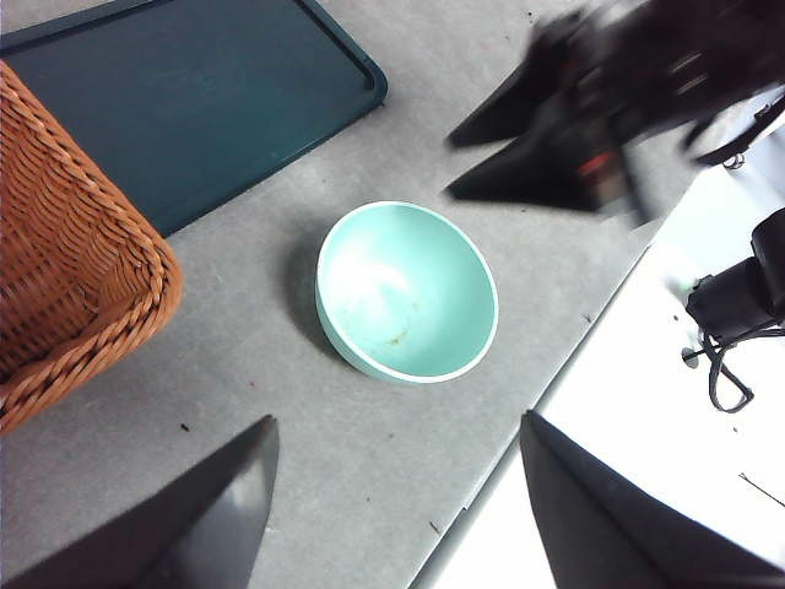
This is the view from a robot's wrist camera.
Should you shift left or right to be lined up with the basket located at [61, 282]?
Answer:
Left.
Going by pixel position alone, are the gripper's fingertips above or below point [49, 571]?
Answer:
Above.
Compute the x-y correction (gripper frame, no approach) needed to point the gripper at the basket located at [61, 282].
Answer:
7.3 inches to the left, 1.1 inches down.
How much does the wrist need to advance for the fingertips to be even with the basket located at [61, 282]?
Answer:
7.1 inches.
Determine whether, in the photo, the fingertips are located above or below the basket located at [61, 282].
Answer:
Below.
